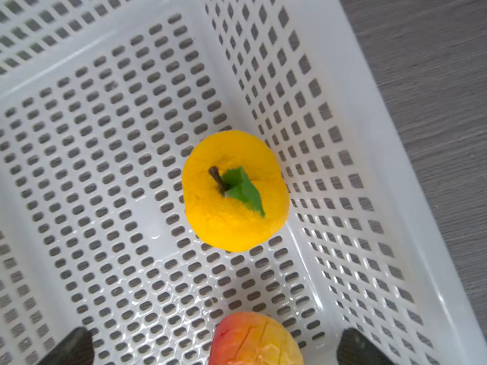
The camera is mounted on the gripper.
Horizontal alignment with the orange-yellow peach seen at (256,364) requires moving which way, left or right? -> right
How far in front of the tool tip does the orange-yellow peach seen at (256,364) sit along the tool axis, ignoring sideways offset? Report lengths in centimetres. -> approximately 4 cm
